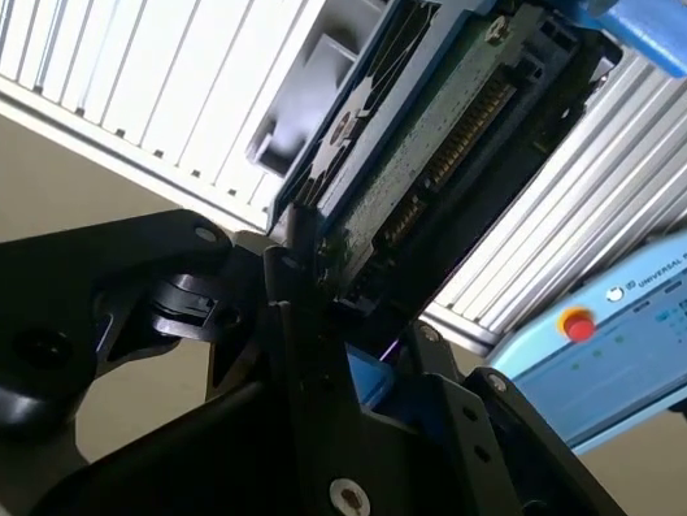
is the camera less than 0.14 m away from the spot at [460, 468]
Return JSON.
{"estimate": true}
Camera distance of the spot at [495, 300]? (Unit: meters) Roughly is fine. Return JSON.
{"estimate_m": 0.59}
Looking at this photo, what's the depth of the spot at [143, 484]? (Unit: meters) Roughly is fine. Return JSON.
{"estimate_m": 0.06}
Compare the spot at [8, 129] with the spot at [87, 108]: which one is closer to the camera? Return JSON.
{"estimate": "spot at [87, 108]"}
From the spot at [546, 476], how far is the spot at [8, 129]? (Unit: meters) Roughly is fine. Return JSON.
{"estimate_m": 1.51}
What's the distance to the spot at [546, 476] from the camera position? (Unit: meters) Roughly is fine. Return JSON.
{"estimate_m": 0.10}
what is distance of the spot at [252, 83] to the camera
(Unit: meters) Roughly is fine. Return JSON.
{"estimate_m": 0.47}
